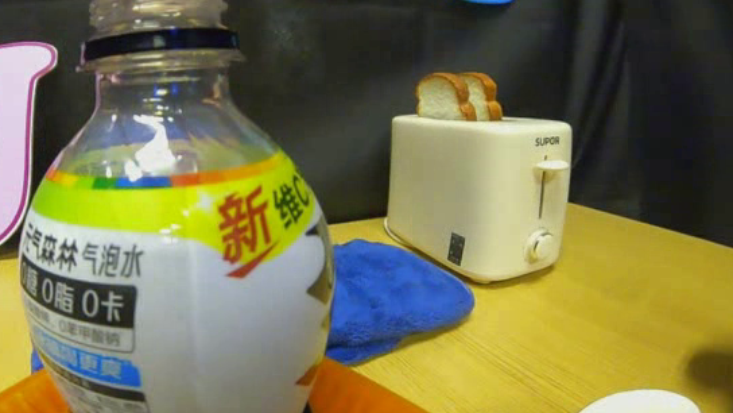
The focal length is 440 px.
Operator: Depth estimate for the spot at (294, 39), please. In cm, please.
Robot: 55.3
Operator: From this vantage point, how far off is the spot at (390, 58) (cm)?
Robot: 63.5
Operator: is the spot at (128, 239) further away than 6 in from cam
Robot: no
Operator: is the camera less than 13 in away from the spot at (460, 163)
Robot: no
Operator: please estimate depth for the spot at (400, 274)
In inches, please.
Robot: 14.3
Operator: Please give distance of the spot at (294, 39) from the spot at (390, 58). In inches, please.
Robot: 6.3
